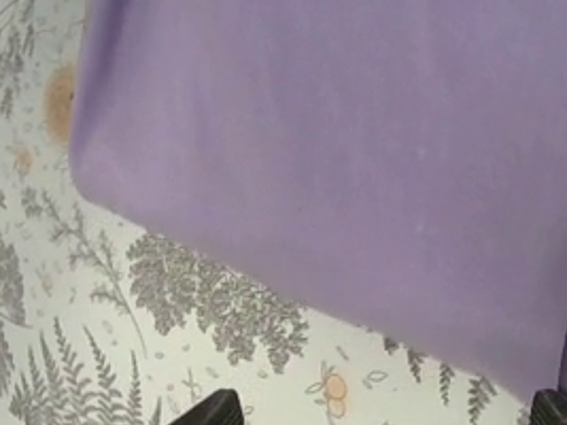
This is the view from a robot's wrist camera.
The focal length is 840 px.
The depth of the spot at (35, 294) minus the depth of the lavender t-shirt at (391, 37) comes out to 20 centimetres.
The depth of the spot at (79, 421) minus the depth of the spot at (389, 183) comes out to 17 centimetres.
The depth of the spot at (379, 103) minus the depth of the spot at (565, 249) comes out to 5 centimetres.
The depth of the spot at (158, 117) minus the depth of the spot at (347, 400) comes out to 5 centimetres.
As the crow flies, the lavender t-shirt at (391, 37) to the spot at (158, 117) is 12 centimetres.
The Euclidean distance from the spot at (347, 400) to the spot at (379, 103) measures 11 centimetres.
